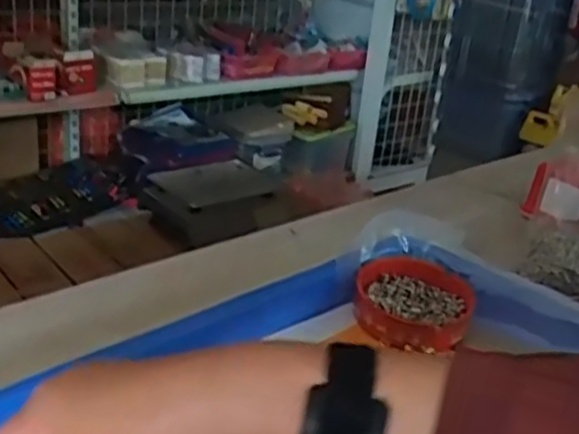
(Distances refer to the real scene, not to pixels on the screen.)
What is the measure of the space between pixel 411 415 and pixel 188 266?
17.81 inches

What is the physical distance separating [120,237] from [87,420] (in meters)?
1.392

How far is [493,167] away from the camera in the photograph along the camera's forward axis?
1008 mm

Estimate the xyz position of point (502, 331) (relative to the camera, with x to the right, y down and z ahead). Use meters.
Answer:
(0.169, 0.091, 0.605)

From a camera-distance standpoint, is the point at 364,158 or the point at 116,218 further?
the point at 364,158

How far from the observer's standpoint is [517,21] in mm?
2334

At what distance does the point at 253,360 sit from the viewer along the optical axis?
1.055ft

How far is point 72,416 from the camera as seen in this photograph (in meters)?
0.320

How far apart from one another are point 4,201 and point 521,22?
5.195 feet

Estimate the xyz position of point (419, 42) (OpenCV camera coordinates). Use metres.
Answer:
(0.350, -0.470, 2.047)

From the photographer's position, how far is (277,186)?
1.811 m

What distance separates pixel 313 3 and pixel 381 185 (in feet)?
1.957

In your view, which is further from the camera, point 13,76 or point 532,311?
point 13,76

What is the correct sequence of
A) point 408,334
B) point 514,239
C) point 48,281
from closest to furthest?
point 408,334 < point 514,239 < point 48,281

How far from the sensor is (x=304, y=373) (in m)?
0.316

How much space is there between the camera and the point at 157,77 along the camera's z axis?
1.707 m

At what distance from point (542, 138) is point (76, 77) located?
1666 mm

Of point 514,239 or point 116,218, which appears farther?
point 116,218

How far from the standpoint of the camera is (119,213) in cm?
181.2

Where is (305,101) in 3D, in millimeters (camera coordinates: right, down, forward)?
(43, -308, 2027)

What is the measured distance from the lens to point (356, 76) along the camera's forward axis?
2068mm

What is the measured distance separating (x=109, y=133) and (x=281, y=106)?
0.454 m

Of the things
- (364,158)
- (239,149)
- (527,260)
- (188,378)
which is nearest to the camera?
(188,378)
